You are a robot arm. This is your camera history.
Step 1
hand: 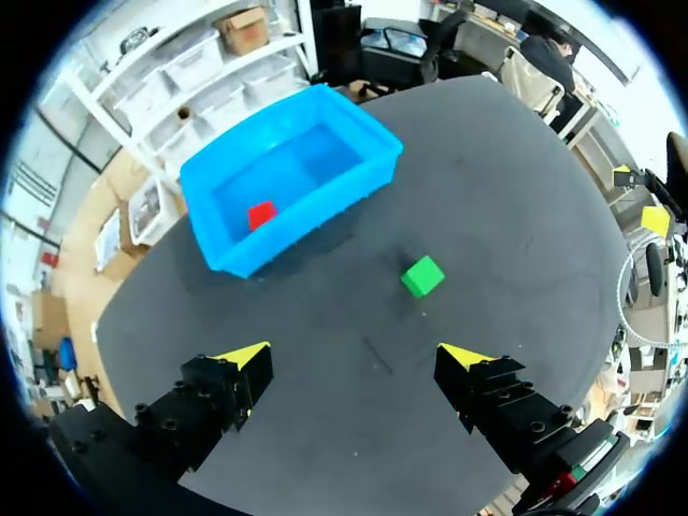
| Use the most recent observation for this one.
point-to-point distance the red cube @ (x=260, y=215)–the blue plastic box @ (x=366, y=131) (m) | 0.155 |
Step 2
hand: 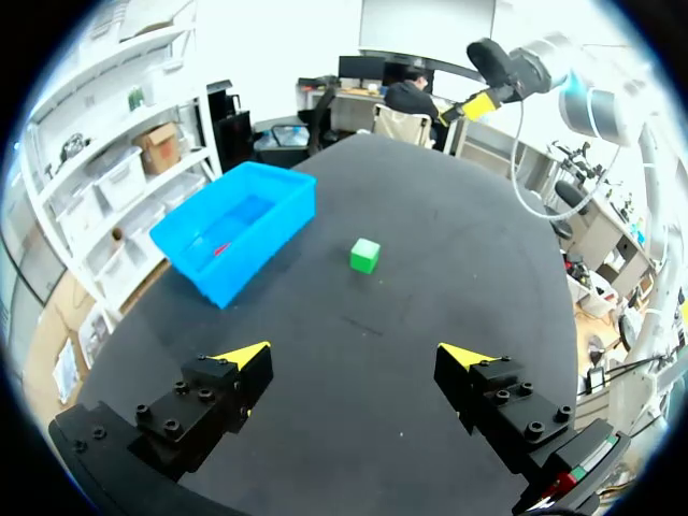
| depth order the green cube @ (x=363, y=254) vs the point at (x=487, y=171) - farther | point at (x=487, y=171) |
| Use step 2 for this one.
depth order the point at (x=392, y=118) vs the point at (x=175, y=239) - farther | point at (x=392, y=118) |
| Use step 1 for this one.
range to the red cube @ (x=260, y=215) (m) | 0.233 |
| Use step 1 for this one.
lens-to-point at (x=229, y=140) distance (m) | 0.230 |
